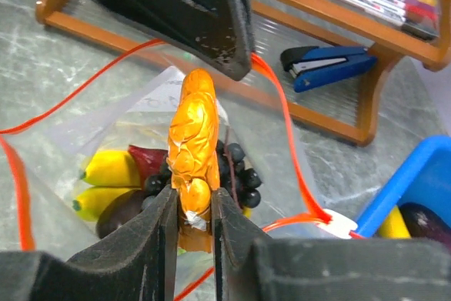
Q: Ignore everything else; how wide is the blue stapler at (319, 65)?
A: 5.4 centimetres
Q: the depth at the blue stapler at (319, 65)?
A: 49.1 centimetres
